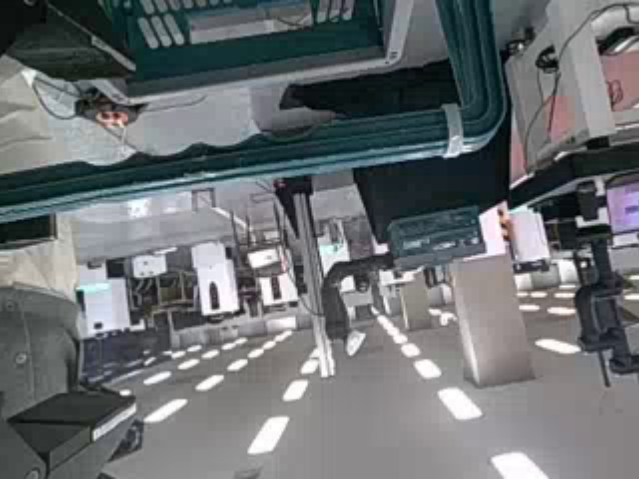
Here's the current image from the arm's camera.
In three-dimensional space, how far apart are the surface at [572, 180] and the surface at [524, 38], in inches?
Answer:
approx. 31.1 in
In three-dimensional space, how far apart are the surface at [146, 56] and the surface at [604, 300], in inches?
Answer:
approx. 82.2 in
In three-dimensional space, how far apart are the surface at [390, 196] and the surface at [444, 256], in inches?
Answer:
approx. 17.3 in
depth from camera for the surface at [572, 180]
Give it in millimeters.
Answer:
approx. 1533 mm
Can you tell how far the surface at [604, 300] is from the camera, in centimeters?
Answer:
approx. 182.8 cm
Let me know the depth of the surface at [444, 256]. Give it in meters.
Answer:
approx. 2.202 m
